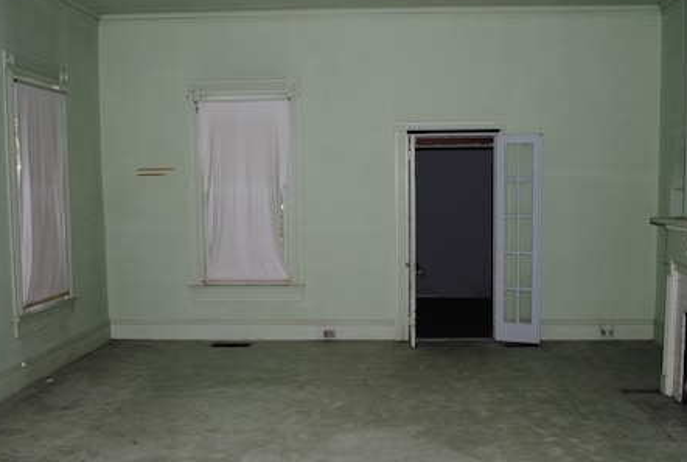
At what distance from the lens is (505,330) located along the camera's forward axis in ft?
24.0

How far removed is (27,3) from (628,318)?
20.8 feet

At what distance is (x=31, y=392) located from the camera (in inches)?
222

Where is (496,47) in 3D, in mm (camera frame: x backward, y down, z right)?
(-7420, -1834, 1533)

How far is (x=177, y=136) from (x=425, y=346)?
330 cm

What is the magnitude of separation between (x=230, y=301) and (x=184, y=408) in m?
2.39

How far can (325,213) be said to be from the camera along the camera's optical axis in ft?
24.7

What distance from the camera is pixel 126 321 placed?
7.64 meters

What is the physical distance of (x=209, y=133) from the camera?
748 cm

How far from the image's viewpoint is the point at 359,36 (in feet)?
24.4

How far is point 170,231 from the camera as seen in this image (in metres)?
7.59

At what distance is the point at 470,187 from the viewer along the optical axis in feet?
35.1

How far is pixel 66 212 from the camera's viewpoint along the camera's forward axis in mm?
6624

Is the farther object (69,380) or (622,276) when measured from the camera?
(622,276)

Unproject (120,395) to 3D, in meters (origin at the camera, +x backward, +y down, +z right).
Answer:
(-5.56, 1.27, -1.72)

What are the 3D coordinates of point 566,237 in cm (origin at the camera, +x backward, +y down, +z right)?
(-749, 7, 228)

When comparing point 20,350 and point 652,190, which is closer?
point 20,350

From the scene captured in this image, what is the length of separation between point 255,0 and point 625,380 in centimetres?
472

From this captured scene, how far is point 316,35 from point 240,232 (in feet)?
7.04

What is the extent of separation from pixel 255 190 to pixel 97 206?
5.33 feet

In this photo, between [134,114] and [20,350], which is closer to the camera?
[20,350]
